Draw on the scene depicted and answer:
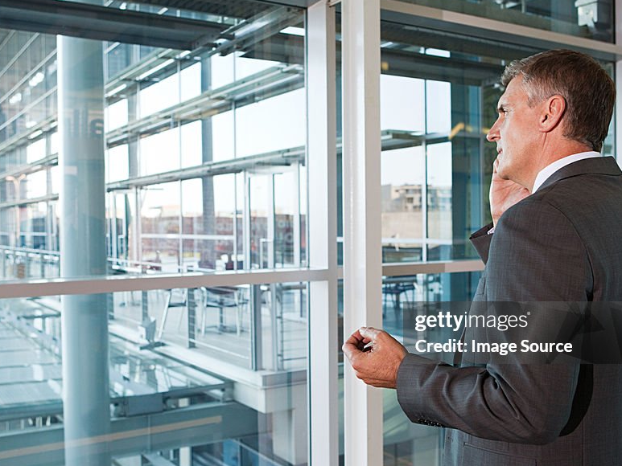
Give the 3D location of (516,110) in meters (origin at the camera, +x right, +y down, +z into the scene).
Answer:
(0.41, -0.24, 1.39)

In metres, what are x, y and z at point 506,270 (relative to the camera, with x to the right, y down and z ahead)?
(0.33, 0.06, 1.17)

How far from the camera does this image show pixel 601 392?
130 cm

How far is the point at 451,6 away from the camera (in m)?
3.02

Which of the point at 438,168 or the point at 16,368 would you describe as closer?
the point at 16,368

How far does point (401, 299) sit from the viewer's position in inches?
116

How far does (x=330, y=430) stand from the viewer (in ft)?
8.84

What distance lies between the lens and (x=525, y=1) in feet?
10.8

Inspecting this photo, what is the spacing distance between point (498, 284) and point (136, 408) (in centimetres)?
172

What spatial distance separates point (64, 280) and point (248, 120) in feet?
2.99

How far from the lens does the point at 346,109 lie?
257 cm

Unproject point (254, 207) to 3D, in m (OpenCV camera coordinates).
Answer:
(-0.22, -0.10, 2.70)

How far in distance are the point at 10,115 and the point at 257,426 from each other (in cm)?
143

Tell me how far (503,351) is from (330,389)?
158 centimetres

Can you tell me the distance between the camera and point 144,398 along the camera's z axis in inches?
99.4

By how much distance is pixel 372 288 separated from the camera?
252 centimetres

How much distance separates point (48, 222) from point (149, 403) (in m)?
0.73

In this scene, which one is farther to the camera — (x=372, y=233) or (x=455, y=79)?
(x=455, y=79)

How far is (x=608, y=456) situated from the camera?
52.1 inches

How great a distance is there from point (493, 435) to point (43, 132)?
1802 mm

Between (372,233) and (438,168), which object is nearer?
(372,233)
